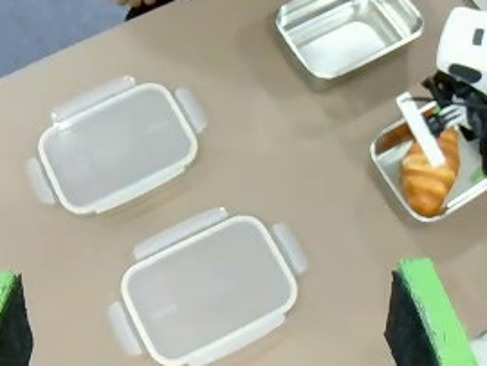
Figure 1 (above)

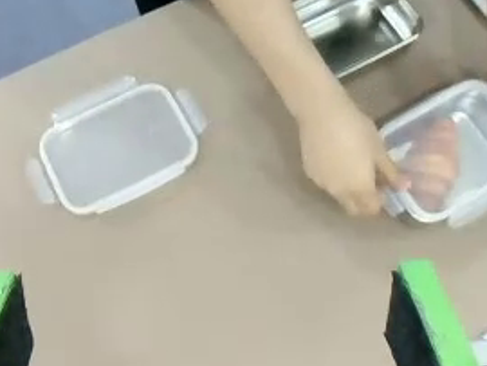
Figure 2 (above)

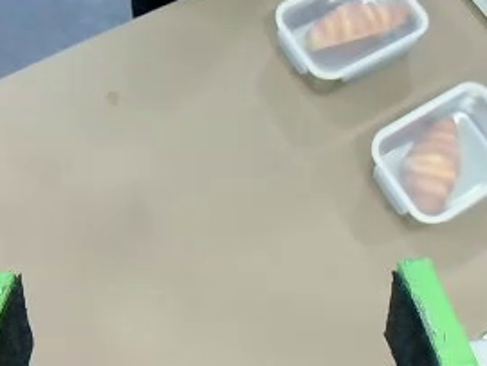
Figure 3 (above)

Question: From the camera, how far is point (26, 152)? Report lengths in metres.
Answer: 0.812

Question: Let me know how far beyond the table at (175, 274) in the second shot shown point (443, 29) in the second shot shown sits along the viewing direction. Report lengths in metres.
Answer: 0.141

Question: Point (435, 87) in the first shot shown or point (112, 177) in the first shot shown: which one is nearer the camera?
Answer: point (435, 87) in the first shot shown

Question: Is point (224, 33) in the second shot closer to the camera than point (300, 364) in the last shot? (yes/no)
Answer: no

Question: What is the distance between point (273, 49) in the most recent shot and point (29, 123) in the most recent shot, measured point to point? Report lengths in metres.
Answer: 0.344

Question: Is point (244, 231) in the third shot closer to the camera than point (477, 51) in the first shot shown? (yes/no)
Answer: no

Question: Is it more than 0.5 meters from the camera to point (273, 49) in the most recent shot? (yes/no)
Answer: yes

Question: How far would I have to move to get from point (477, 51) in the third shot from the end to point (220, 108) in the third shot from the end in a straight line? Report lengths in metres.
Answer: 0.375

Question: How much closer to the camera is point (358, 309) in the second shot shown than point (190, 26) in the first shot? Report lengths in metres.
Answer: 0.126

